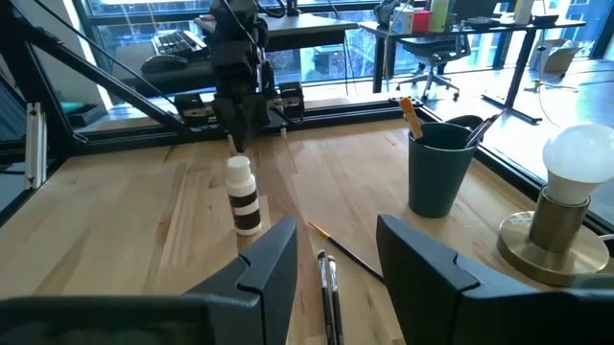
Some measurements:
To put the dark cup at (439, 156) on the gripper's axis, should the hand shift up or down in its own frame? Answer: You'd move down.
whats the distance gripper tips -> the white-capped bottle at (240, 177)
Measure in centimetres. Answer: I estimate 25.6 centimetres.
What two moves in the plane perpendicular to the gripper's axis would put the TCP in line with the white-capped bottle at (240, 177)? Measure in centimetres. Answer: Move 9.3 centimetres left and 7.2 centimetres down.
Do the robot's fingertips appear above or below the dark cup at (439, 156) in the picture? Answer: In the picture, the robot's fingertips are below the dark cup at (439, 156).
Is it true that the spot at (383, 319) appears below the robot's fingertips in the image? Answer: Yes.
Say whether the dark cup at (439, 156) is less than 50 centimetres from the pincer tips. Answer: Yes
